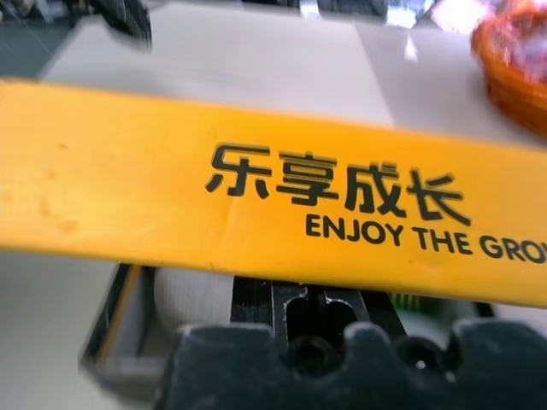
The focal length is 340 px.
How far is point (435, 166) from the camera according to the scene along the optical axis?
0.280ft

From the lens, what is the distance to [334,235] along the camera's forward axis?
0.071 metres

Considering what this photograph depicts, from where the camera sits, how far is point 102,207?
7.8 centimetres

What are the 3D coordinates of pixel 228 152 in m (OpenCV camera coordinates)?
(-0.010, -0.013, 0.083)

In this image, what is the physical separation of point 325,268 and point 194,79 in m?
0.368

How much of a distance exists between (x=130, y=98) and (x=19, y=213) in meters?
0.041

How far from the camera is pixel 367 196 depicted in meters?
0.077

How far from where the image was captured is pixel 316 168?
3.16 inches

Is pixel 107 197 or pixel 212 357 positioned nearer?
pixel 212 357

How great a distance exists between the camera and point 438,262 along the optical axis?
7.3cm

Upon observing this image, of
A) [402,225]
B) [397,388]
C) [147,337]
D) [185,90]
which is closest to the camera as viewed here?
[397,388]

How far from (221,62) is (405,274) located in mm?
411

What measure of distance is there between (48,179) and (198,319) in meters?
0.087

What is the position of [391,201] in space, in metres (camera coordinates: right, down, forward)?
(0.028, -0.001, 0.077)

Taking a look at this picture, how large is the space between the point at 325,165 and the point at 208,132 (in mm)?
31

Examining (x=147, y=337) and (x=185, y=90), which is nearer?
(x=147, y=337)

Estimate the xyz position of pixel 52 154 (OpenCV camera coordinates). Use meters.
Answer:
(-0.054, -0.013, 0.083)

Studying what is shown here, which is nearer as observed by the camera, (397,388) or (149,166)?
(397,388)

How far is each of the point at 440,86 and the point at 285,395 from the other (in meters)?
0.475

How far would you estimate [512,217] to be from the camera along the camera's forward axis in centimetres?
8.0

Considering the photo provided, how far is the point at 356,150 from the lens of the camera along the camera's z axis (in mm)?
85

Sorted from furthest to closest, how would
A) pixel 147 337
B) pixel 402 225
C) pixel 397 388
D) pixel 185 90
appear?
pixel 185 90, pixel 147 337, pixel 402 225, pixel 397 388

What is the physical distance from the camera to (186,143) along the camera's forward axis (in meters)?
0.085
